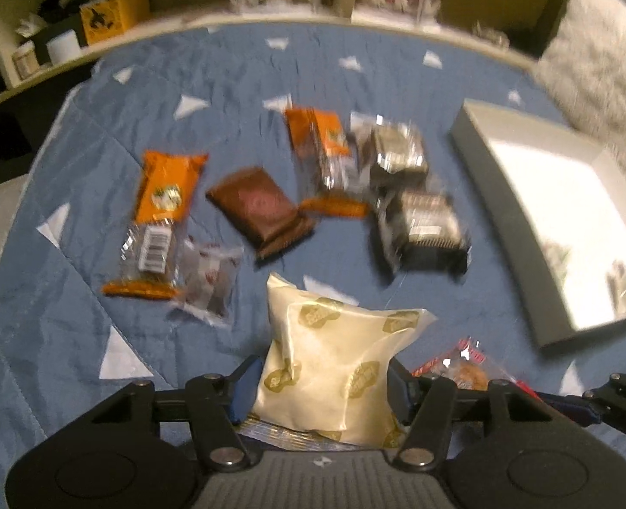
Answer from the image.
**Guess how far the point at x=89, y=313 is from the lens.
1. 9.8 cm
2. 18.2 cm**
2. 18.2 cm

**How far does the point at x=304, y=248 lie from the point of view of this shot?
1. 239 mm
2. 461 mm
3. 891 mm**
1. 239 mm

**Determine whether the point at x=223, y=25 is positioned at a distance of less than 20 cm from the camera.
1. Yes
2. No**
2. No

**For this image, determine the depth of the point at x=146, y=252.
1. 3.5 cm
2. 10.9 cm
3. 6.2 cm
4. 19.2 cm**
4. 19.2 cm

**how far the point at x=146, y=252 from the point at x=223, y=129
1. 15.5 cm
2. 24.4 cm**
1. 15.5 cm

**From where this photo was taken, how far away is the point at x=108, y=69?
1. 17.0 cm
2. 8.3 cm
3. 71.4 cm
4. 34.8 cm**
4. 34.8 cm

